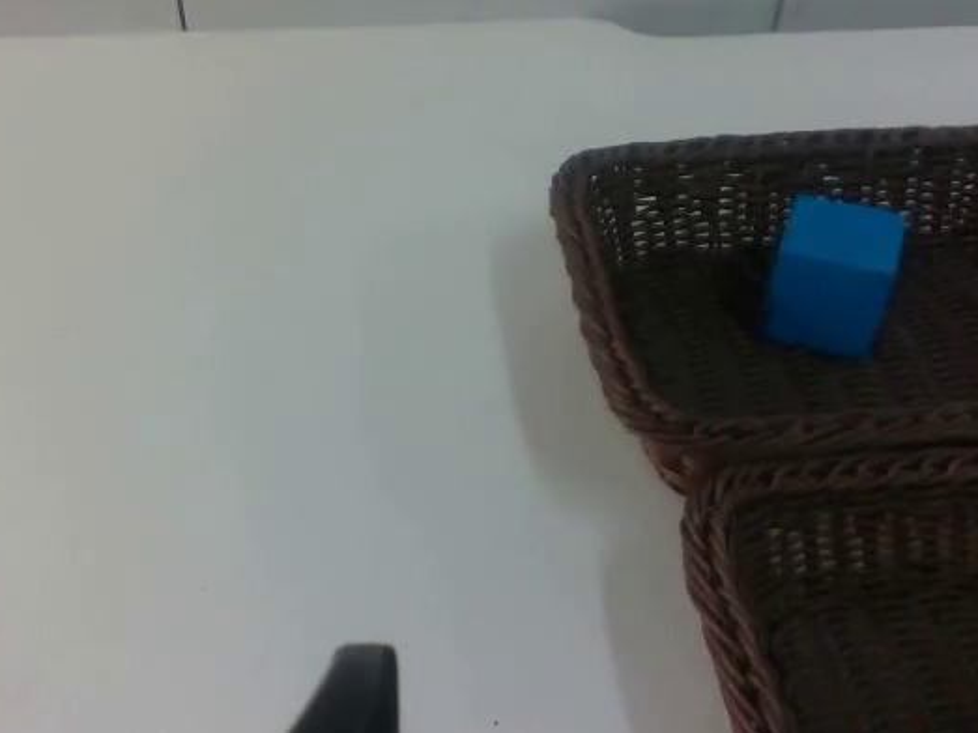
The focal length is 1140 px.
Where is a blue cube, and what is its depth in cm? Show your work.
Position in the image: (834, 273)
Edge pixels: (815, 352), (851, 203)
Size in the image = √((851 - 815)² + (352 - 203)²) = 153 px
True size ≈ 6.9 cm
Depth = focal length · true size / size in the image = 1140 · 6.9 / 153 = 51.4 cm
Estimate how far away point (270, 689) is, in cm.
43.7
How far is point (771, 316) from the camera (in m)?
0.53
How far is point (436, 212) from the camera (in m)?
0.63
